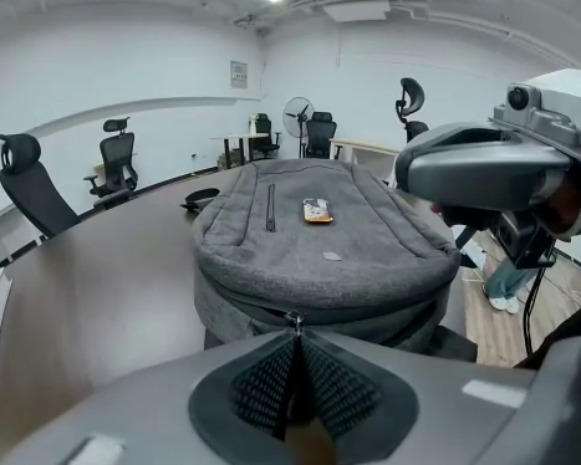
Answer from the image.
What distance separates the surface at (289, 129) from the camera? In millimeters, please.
3482 millimeters
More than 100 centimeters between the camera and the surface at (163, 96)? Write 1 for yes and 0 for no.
1
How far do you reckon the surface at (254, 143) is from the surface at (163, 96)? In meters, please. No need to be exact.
1.88 meters
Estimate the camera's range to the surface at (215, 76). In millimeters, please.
2714 millimeters
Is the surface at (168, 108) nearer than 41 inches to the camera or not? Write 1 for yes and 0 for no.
0
